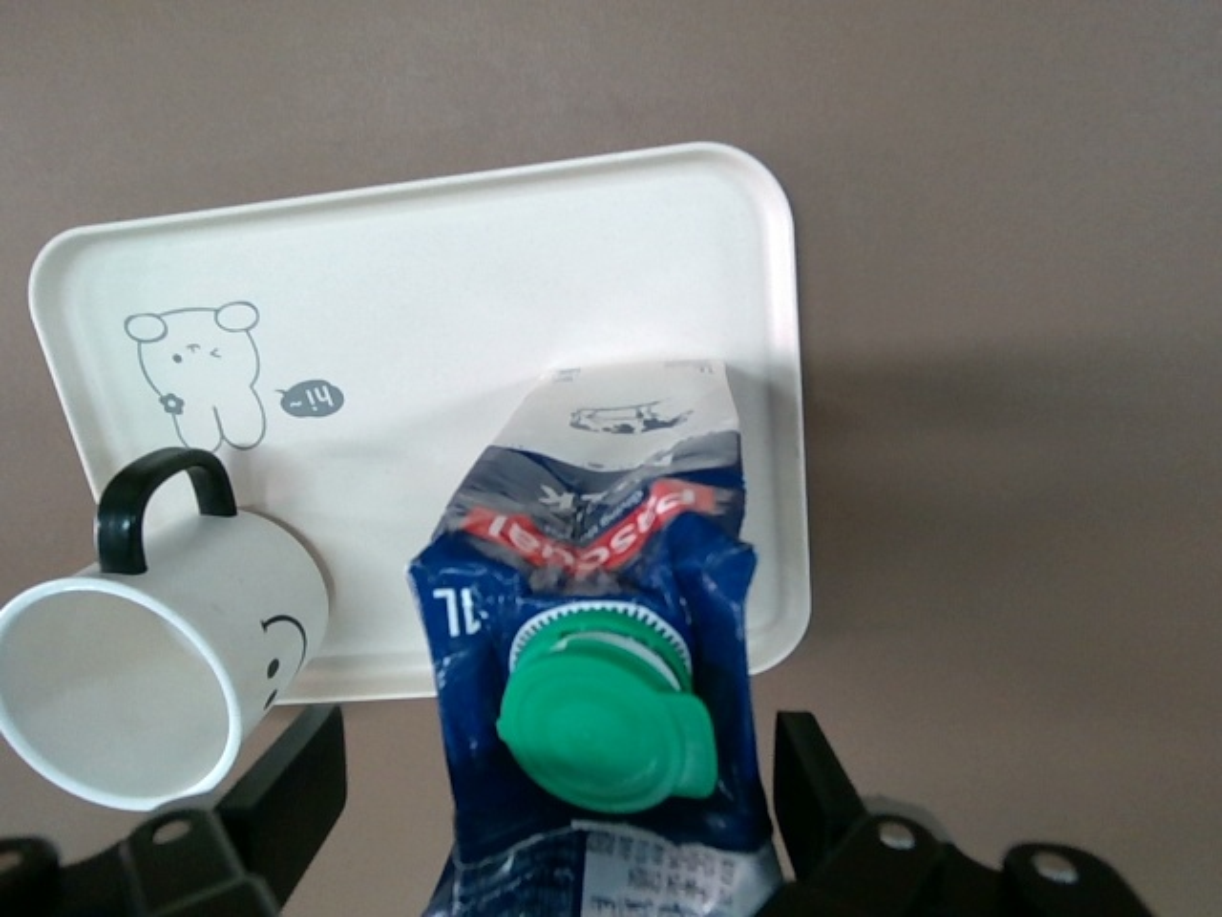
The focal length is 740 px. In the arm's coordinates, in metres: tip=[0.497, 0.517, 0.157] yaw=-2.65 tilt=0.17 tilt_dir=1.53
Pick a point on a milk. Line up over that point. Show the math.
Milk: pixel (590, 633)
Where the gripper would land: (567, 730)
Offset right in the image ~ 0.010 m
Offset up in the image ~ 0.044 m
Image right, in the arm's axes = (cos(yaw), sin(yaw)) = (cos(-2.65), sin(-2.65)) = (-0.882, -0.472)
Image up, in the arm's axes = (-sin(yaw), cos(yaw)) = (0.472, -0.882)
Move = offset right * image right + offset up * image up = 0.010 * (-0.882, -0.472) + 0.044 * (0.472, -0.882) = (0.012, -0.044) m
Goal = tip + move = (0.497, 0.517) + (0.012, -0.044) = (0.509, 0.473) m
Length of the move = sqrt(0.012**2 + (-0.044)**2) = 0.046 m
Lined up before the move (within 0.02 m)? 0.046 >= 0.02, so no
